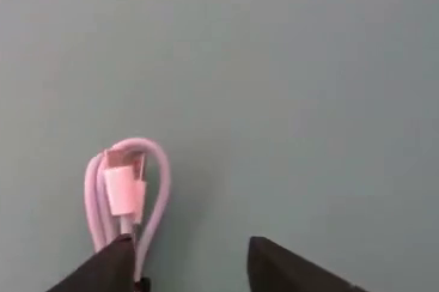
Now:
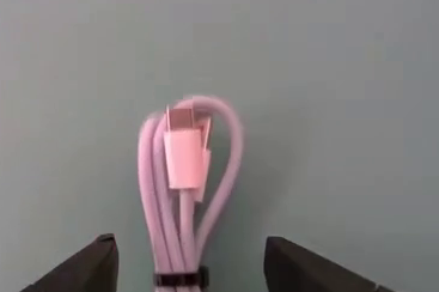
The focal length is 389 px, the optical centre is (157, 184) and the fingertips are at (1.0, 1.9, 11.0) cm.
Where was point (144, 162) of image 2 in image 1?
[89, 193]
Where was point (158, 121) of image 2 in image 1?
[100, 160]
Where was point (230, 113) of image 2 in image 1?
[158, 150]
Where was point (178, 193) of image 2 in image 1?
[119, 218]
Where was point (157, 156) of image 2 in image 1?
[99, 188]
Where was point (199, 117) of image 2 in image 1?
[133, 155]
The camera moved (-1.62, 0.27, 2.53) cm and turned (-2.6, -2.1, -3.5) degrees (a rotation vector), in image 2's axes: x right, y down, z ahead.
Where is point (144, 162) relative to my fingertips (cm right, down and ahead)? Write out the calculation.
Match in image 1: (89, 193)
Lens distortion: small
With the camera's turn undone = (89, 193) rotated by (2.6, 2.1, 3.5) degrees = (104, 172)
Disparity in x = 104 - 144 = -40 px
Pixels from centre = 104 - 157 = -53 px
Depth = (focal length · move right - pixels from centre · move ahead) / disparity = (389 · (-1.62) - (-53) · 2.53) / (-40) = (-630.18 - (-134.09)) / (-40) = -496.09 / (-40) = 12.4 cm
Right of the camera = (x - centre x) · depth / focal length = (144 - 157) · 12.4 / 389 = -0.4 cm
Down from the camera = (y - centre y) · depth / focal length = (162 - 184) · 12.4 / 389 = -0.7 cm
Offset = (right, down, depth) - fingertips = (-0.4, -0.7, 12.4) - (1.0, 1.9, 11.0) = (-1.4, -2.6, 1.4) cm
Would closing now pinch that exact spot? no
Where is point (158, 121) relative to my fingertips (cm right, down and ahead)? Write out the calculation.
Match in image 1: (100, 160)
Lens distortion: small
With the camera's turn undone = (100, 160) rotated by (2.6, 2.1, 3.5) degrees = (116, 139)
Disparity in x = 116 - 158 = -42 px
Pixels from centre = 116 - 157 = -41 px
Depth = (focal length · move right - pixels from centre · move ahead) / disparity = (389 · (-1.62) - (-41) · 2.53) / (-42) = (-630.18 - (-103.73)) / (-42) = -526.45 / (-42) = 12.5 cm
Right of the camera = (x - centre x) · depth / focal length = (158 - 157) · 12.5 / 389 = 0.0 cm
Down from the camera = (y - centre y) · depth / focal length = (121 - 184) · 12.5 / 389 = -2.0 cm
Offset = (right, down, depth) - fingertips = (0.0, -2.0, 12.5) - (1.0, 1.9, 11.0) = (-1.0, -3.9, 1.5) cm
Would closing now pinch that exact spot? no
